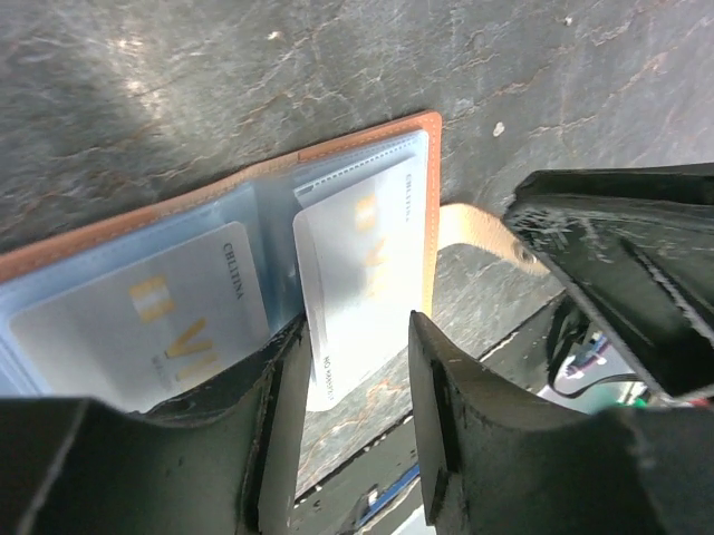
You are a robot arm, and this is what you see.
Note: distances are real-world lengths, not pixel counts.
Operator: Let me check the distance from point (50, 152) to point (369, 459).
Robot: Close to 21.2 centimetres.
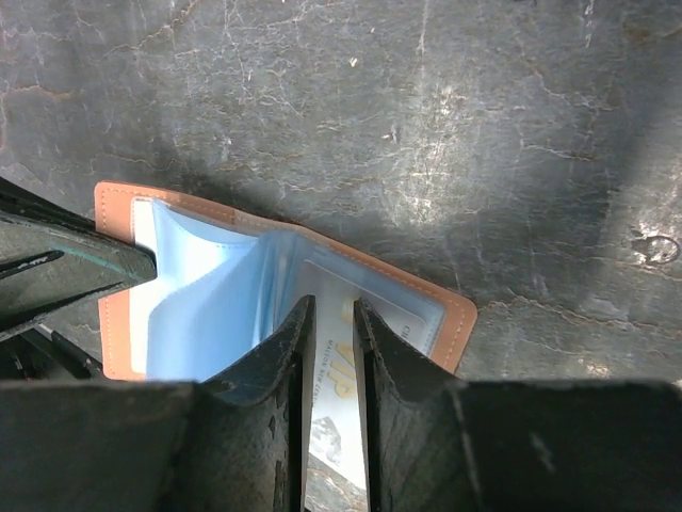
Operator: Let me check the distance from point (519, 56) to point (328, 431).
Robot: Close to 15.6 centimetres.
